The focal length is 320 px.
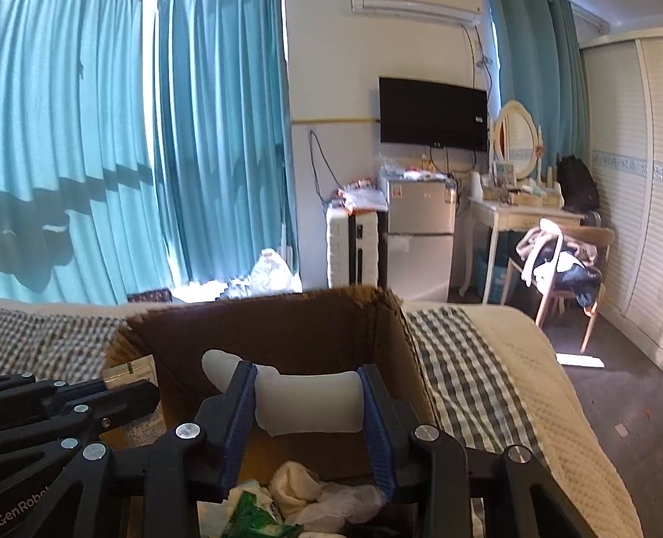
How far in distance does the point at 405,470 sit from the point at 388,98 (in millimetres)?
2043

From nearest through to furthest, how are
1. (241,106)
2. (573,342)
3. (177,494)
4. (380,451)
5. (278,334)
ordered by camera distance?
(177,494)
(380,451)
(278,334)
(573,342)
(241,106)

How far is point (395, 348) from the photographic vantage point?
0.729ft

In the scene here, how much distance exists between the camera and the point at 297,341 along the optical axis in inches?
10.07

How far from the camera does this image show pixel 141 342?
231 mm

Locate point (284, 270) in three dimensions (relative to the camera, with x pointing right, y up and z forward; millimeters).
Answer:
(-250, -5, 1729)

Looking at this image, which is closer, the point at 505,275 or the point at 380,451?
the point at 380,451

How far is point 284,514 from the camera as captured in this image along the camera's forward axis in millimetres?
216

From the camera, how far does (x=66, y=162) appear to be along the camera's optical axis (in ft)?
3.330

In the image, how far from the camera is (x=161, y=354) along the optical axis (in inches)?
9.69

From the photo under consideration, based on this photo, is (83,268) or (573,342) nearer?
(83,268)

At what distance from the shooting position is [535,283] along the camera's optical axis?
4.507 ft

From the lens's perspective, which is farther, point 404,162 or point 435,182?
point 404,162

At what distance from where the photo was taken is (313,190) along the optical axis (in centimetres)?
204.8

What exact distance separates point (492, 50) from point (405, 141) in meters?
1.033

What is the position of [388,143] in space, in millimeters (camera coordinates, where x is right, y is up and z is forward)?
(365, 791, 1900)

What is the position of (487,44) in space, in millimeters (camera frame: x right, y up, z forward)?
(1122, 1580, 1649)

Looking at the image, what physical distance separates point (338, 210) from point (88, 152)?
1.378 metres

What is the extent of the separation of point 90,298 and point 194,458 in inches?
61.53

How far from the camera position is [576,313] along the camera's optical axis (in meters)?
1.802

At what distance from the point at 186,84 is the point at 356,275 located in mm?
1742

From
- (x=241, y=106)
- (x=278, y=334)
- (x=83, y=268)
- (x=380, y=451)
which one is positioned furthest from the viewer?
(x=241, y=106)

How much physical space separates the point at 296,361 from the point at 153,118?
7.348 ft
